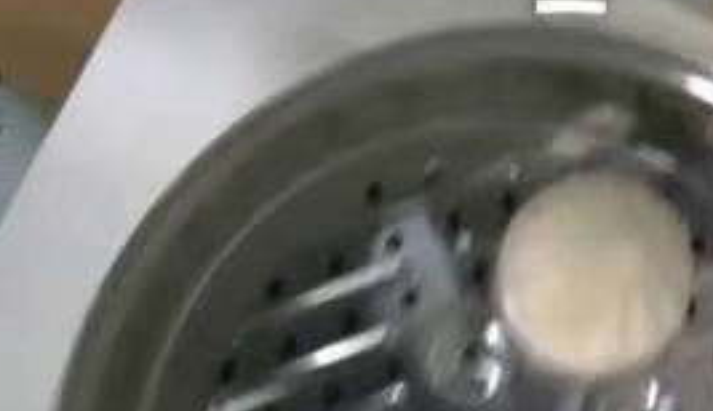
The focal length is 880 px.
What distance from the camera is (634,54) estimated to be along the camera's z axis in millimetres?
295

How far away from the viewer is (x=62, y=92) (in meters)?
1.383

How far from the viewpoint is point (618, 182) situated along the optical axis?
320 millimetres

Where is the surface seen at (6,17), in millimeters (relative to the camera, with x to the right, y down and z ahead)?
(-499, -269, 1426)

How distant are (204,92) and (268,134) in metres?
0.267

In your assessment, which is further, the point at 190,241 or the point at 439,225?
the point at 439,225

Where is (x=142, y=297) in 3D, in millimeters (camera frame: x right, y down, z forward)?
(-66, 30, 293)

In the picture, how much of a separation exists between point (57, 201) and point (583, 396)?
33.2 centimetres

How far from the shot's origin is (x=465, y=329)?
1.112 feet

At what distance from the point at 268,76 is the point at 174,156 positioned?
0.237 ft

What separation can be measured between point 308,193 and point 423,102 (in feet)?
0.192

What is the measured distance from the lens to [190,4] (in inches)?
22.27

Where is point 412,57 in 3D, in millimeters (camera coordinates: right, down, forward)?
(19, -48, 293)

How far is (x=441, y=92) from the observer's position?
32.4cm

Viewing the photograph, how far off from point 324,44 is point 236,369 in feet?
0.877

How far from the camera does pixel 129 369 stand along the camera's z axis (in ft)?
0.985

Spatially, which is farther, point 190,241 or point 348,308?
point 348,308

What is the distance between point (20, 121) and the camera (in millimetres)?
1117

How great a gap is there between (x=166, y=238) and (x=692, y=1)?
1.304 ft

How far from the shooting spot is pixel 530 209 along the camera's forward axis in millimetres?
325

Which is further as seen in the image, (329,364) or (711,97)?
(329,364)
